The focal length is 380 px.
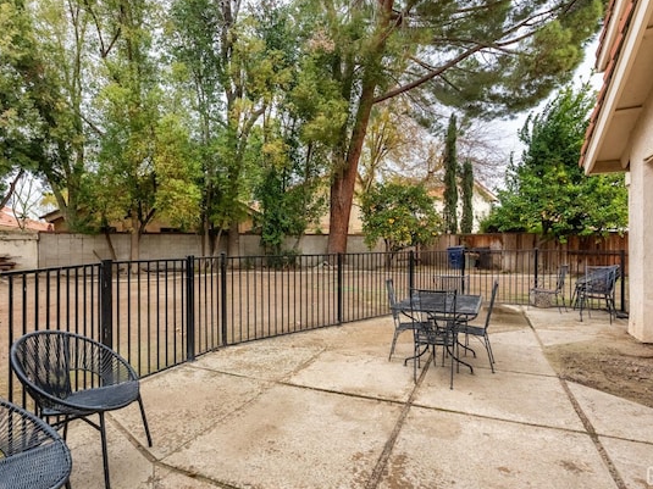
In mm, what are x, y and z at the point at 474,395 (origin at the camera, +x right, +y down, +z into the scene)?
(1324, 1364, 3536)

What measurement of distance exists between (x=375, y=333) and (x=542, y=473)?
3.43 m

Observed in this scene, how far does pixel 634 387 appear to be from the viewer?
3856 millimetres

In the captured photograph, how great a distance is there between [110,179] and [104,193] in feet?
1.78

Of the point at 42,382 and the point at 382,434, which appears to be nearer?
the point at 42,382

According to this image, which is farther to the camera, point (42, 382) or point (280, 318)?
point (280, 318)

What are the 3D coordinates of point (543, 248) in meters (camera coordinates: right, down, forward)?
(8.36, 0.13, 15.29)

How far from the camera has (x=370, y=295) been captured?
9790mm

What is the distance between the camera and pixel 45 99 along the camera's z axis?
11608 mm

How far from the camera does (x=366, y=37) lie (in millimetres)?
12737

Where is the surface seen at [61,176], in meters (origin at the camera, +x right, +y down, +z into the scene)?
(-9.66, -2.49, 13.31)

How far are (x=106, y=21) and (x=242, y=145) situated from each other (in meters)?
7.18

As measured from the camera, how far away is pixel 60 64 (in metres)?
12.3

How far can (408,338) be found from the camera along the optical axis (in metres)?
5.51

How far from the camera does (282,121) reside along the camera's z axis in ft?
53.8

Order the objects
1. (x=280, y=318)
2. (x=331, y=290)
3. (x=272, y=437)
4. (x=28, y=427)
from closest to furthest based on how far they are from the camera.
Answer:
(x=28, y=427)
(x=272, y=437)
(x=280, y=318)
(x=331, y=290)

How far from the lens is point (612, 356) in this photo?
480 centimetres

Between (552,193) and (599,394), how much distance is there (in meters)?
11.9

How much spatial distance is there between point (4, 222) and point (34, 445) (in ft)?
86.4

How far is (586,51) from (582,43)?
460 mm

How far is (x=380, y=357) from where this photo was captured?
4.55 m

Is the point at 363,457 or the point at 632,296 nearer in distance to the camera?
the point at 363,457

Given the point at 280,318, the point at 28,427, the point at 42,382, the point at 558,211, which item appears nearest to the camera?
the point at 28,427
